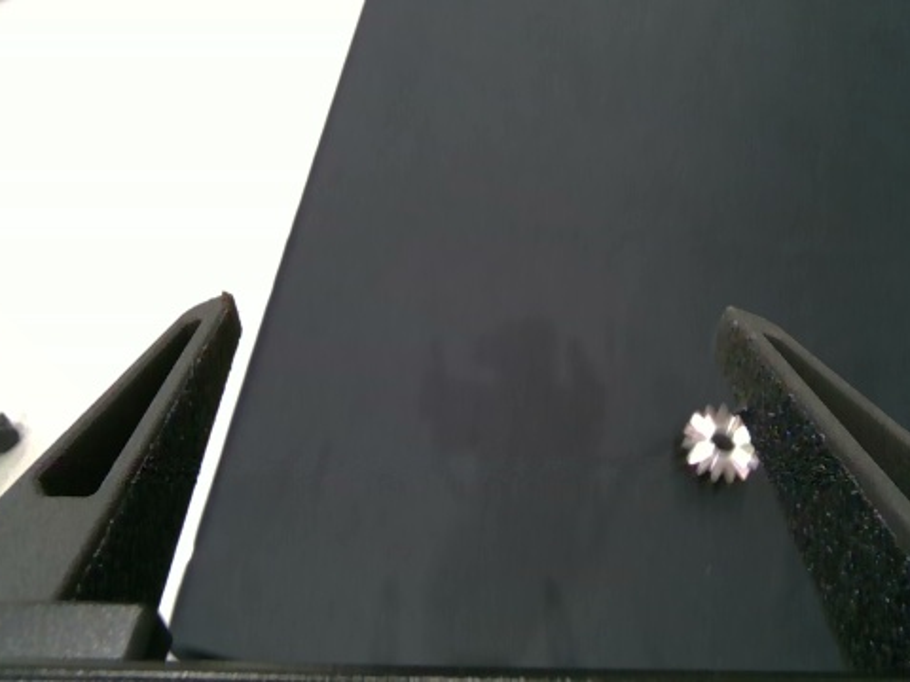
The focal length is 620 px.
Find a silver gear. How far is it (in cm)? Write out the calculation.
Pixel: (719, 446)
Opposite edges: (705, 409), (730, 482)
Apparent size = √((730 − 705)² + (482 − 409)²) = 77 px
Real size ≈ 5.1 cm
Distance = focal length × real size ÷ apparent size = 620 × 5.1 ÷ 77 = 41.1 cm
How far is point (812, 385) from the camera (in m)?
0.106
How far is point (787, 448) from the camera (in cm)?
10.1
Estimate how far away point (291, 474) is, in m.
0.465
